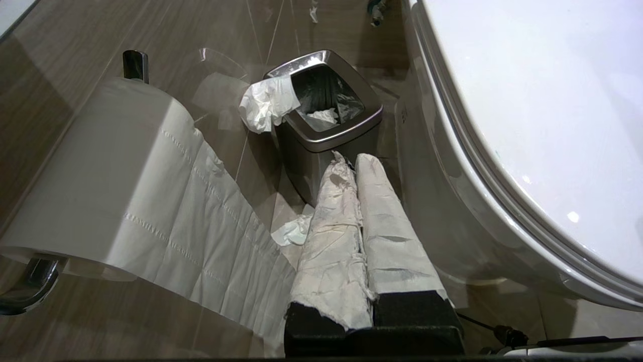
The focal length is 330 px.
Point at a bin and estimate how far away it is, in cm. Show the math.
Location: (329, 84)
Endpoints: (277, 147), (372, 89)
Span in the image = sqrt((372 - 277)**2 + (147 - 89)**2) = 111 px
Real span ~ 21.9 cm
Depth = focal length * real span / span in the image = 330 * 21.9 / 111 = 65.1 cm
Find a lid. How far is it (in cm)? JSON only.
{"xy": [543, 63], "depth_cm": 40.8}
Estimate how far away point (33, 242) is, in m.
0.141
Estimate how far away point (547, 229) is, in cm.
32.0
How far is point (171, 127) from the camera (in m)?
0.190
